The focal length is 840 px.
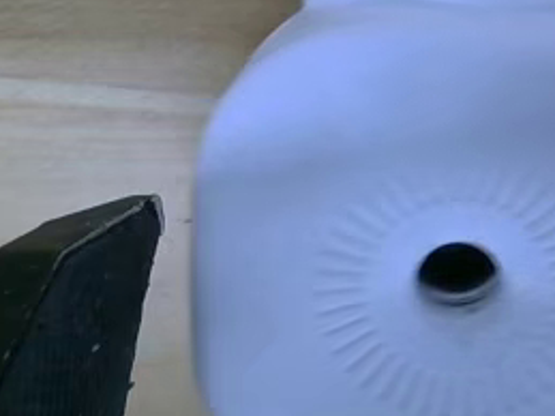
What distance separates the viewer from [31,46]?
12.1 centimetres

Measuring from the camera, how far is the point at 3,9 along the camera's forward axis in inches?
4.70

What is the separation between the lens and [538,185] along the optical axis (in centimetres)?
8.0

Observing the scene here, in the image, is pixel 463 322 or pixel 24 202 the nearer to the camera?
pixel 463 322

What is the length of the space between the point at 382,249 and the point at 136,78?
2.07 inches

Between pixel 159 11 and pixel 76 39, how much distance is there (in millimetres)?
13

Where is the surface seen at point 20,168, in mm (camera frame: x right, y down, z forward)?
(-38, -6, 129)

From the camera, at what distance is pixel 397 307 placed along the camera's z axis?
8.6cm

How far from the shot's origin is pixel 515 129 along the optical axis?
0.078 m

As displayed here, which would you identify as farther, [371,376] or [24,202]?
[24,202]

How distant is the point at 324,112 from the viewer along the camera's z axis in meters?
0.082

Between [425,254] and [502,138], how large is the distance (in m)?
0.014

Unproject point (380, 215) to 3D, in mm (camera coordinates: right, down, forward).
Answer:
(10, 1, 83)

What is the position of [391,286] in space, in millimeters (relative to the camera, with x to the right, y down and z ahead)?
(12, 8, 86)

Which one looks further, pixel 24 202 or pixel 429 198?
pixel 24 202

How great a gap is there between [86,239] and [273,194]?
0.73 inches

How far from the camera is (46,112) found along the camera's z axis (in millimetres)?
125

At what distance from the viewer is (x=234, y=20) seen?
11.5 centimetres

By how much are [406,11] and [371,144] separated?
1.4 centimetres

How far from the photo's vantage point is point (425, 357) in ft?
0.285
